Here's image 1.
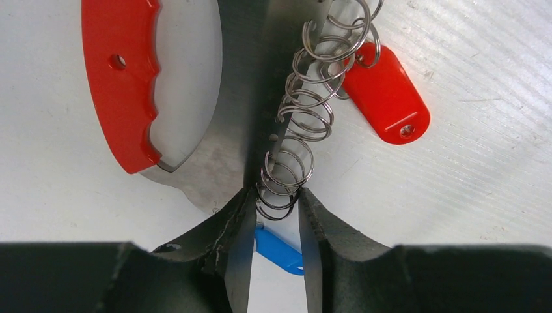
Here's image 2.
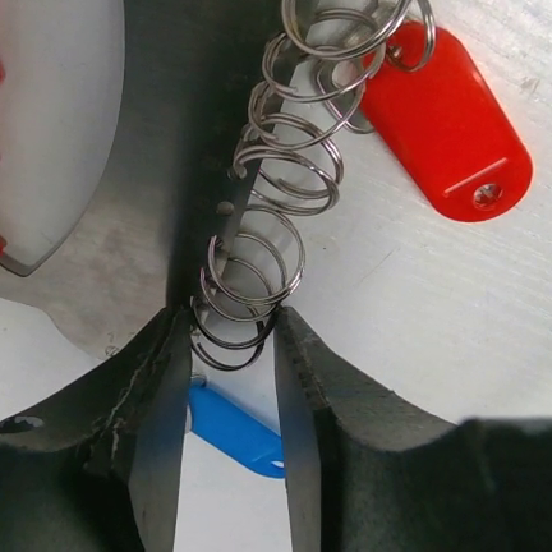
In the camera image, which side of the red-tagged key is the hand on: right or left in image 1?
left
